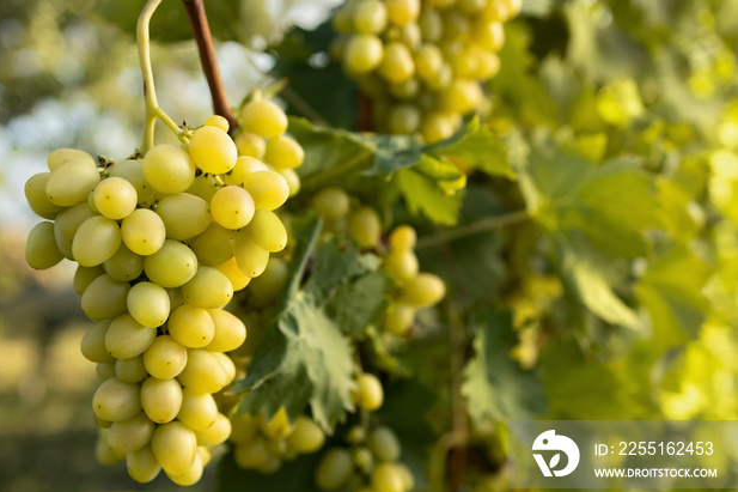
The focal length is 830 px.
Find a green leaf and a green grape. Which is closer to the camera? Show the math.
Green leaf: at (499, 375), depth ≈ 63.0 cm
Green grape: at (171, 265), depth ≈ 37.0 cm
Compare the depths: 37.0 < 63.0
Answer: green grape
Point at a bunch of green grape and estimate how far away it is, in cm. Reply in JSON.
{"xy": [165, 279], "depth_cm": 37.4}
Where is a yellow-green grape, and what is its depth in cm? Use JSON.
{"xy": [183, 216], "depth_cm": 37.4}
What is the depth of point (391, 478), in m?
0.567
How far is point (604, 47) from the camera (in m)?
0.814
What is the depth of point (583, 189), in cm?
65.9
